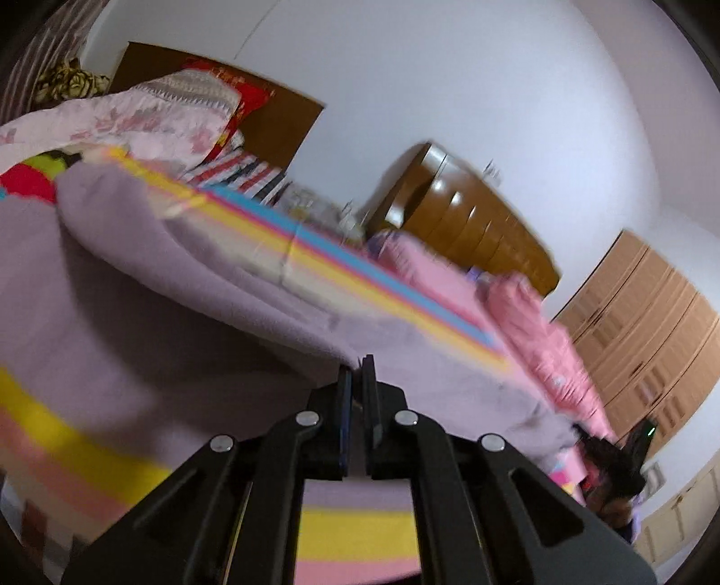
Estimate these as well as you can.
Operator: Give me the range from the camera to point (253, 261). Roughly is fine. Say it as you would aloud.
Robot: One foot.
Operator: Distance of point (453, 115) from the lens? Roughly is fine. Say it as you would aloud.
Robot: Four feet.
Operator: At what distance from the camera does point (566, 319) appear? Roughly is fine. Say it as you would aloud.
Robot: Seven feet.
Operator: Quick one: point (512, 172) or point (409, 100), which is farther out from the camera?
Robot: Point (512, 172).
